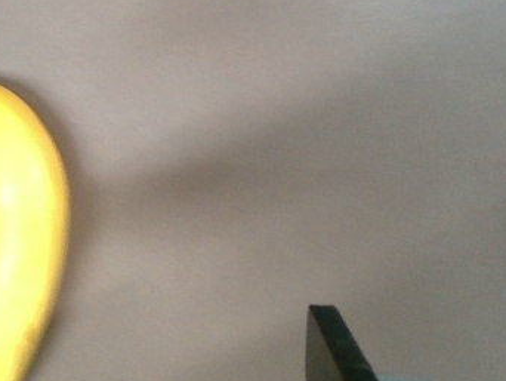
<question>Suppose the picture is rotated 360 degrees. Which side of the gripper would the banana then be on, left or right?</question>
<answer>left</answer>
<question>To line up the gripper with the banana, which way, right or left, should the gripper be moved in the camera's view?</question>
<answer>left</answer>
